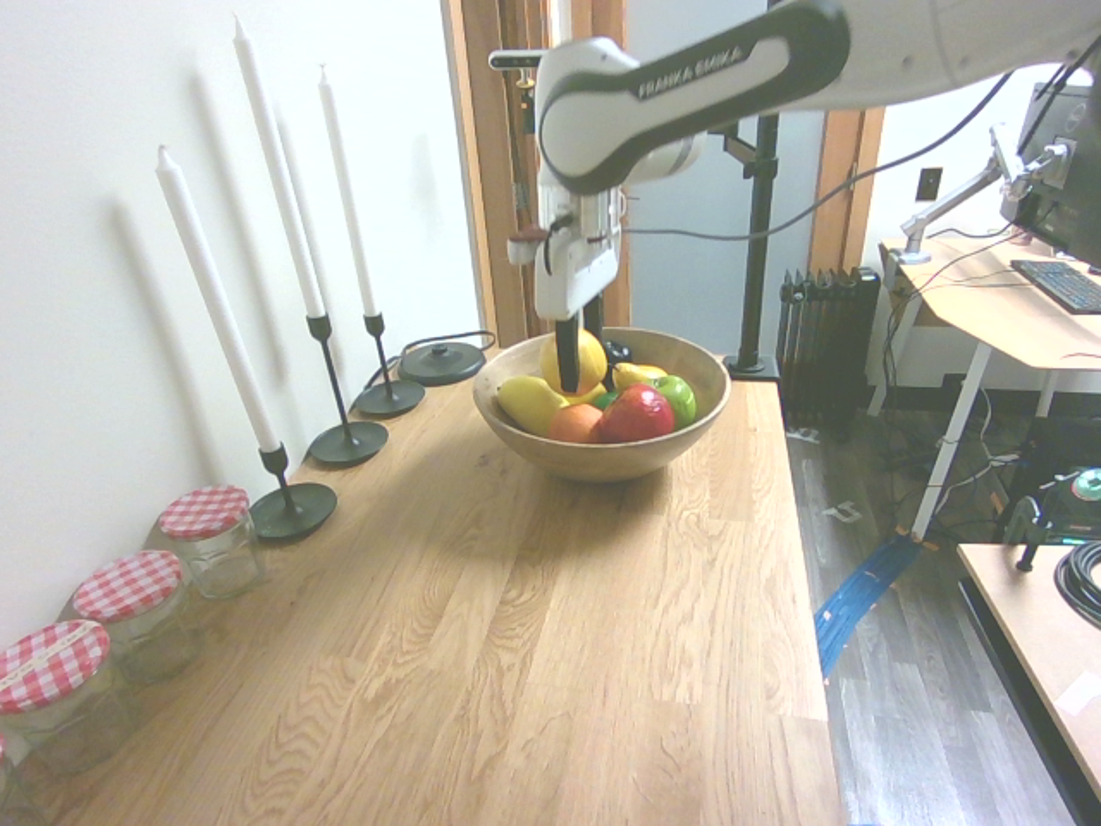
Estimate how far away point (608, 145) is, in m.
0.55
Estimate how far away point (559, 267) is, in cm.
67.1
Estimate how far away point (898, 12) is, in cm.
44.7
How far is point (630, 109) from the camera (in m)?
0.53
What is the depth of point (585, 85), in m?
0.55
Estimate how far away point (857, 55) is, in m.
0.46
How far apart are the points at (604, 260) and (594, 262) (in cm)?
3.9
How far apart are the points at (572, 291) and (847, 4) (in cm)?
33.2
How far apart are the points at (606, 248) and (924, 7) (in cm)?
40.6
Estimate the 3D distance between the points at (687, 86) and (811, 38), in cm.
8.9
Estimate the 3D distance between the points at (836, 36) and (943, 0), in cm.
7.5
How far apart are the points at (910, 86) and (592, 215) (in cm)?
30.8
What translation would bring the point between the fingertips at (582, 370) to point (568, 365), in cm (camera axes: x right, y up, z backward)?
-1.8, 0.3, 4.7
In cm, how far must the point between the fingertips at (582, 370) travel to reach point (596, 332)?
5.1
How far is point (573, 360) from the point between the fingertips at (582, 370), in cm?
5.5
